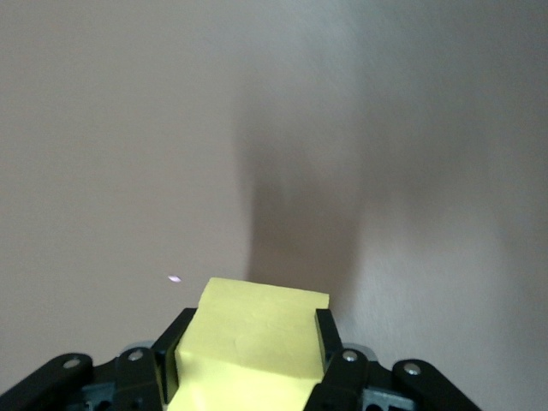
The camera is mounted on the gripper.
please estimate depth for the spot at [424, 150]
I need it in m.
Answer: 0.192
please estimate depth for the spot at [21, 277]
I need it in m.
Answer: 0.314
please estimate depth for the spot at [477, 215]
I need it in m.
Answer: 0.188
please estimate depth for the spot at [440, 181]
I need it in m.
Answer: 0.191
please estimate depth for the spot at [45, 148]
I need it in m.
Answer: 0.283
